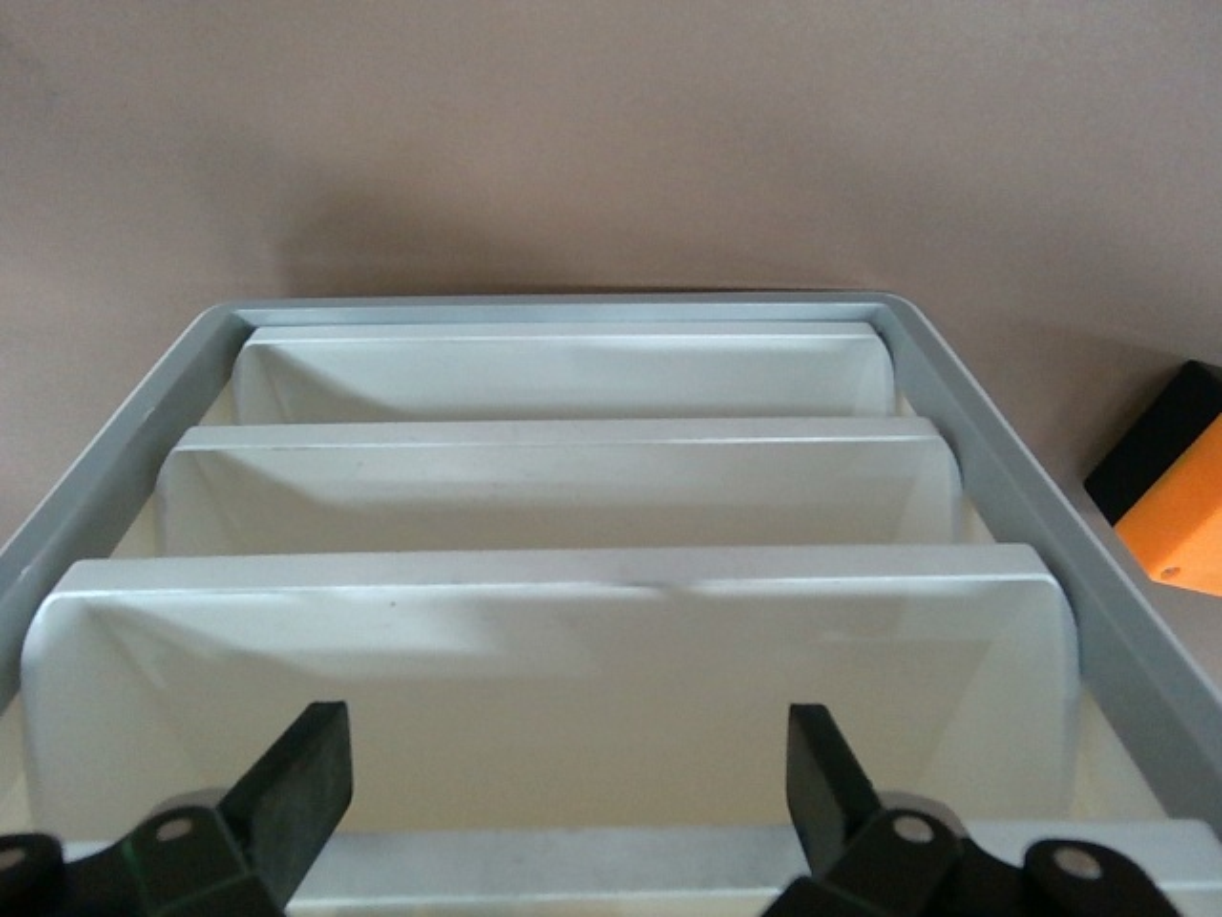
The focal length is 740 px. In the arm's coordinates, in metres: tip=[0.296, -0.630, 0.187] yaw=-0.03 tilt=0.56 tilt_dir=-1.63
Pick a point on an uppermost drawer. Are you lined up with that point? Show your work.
Uppermost drawer: at (573, 864)
Where the gripper would land: (577, 629)
Error right in the image ≈ 0.003 m
Error up in the image ≈ 0.007 m, after correcting for the viewing angle (in raw pixels, the point is below the landing spot)
Image right, in the arm's axes = (cos(yaw), sin(yaw)) = (cos(-0.03), sin(-0.03)) = (1.000, -0.030)
Image up, in the arm's axes = (-sin(yaw), cos(yaw)) = (0.030, 1.000)
Move = error right · image right + error up · image up = 0.003 · (1.000, -0.030) + 0.007 · (0.030, 1.000) = (0.003, 0.007) m
Goal = tip + move = (0.296, -0.630) + (0.003, 0.007) = (0.299, -0.623) m
Distance to move = √(0.003² + 0.007²) = 0.008 m
Lined up (within 0.02 m)? 0.008 < 0.02, so yes
